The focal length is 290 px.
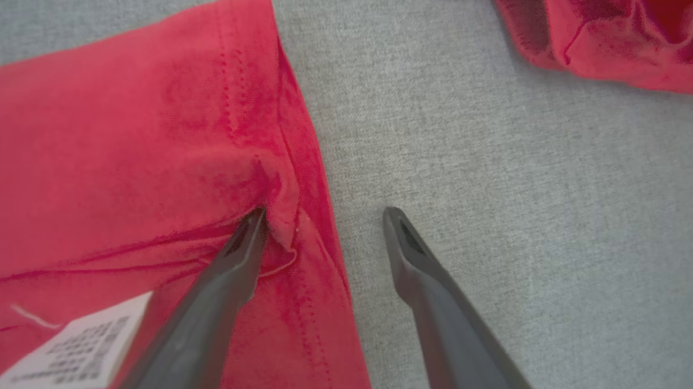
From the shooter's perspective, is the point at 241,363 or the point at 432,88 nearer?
the point at 241,363

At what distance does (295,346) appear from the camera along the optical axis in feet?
0.33

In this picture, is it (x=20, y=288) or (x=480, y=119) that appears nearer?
(x=20, y=288)

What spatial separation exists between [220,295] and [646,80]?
0.19 meters

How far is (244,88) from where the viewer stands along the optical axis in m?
0.09

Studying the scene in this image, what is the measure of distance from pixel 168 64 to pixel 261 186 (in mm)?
47

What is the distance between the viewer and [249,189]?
0.10m

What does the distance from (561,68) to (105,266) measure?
172 mm

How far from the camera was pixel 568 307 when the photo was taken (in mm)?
122

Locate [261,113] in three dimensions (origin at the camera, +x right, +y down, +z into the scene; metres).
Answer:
(-0.028, -0.027, 0.097)

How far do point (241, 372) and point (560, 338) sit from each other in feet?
0.42

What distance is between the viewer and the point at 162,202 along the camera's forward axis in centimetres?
8.8

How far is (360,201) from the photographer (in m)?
0.11

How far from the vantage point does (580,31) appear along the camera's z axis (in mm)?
107

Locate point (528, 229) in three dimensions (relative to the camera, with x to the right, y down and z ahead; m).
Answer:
(0.075, 0.015, 0.121)

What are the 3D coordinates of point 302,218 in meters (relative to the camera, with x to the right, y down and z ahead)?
(-0.016, 0.009, 0.104)

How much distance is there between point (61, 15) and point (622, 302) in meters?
0.26

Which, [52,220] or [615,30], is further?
[615,30]

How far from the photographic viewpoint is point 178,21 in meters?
0.09

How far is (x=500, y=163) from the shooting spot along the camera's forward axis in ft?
0.40
